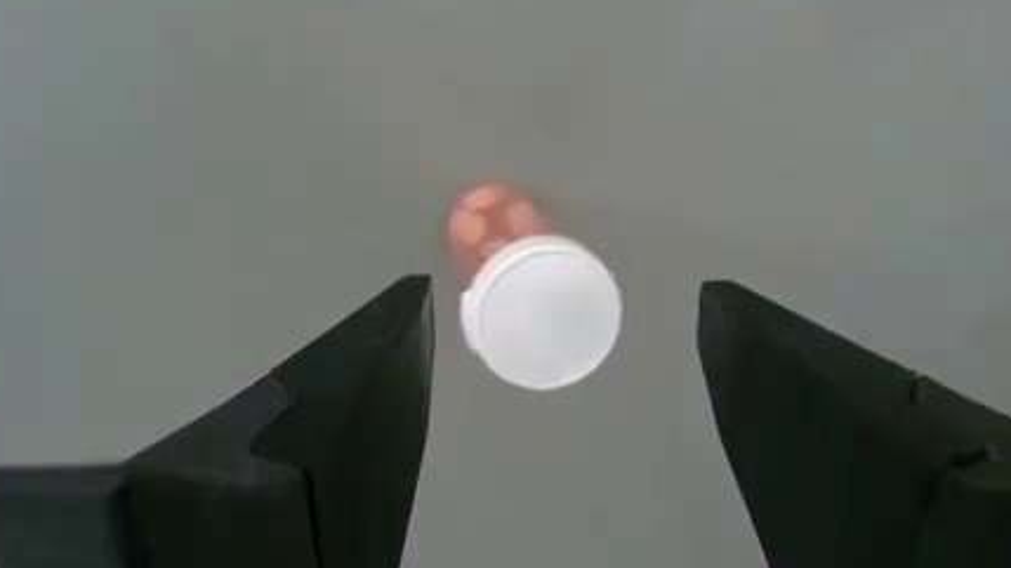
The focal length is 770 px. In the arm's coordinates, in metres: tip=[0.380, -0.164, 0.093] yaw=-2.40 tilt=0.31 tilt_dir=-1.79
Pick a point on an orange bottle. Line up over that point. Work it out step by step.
Orange bottle: at (533, 295)
Where the gripper would land: (528, 267)
Error right in the image ≈ 0.001 m
Error up in the image ≈ -0.005 m
Image right, in the arm's axes = (cos(yaw), sin(yaw)) = (cos(-2.40), sin(-2.40)) = (-0.737, -0.675)
Image up, in the arm's axes = (-sin(yaw), cos(yaw)) = (0.675, -0.737)
Move = error right × image right + error up × image up = 0.001 × (-0.737, -0.675) + (-0.005) × (0.675, -0.737) = (-0.004, 0.003) m
Goal = tip + move = (0.380, -0.164) + (-0.004, 0.003) = (0.376, -0.161) m
Length of the move = √((-0.004)² + 0.003²) = 0.005 m
Lined up already (within 0.02 m)? 0.005 < 0.02, so yes
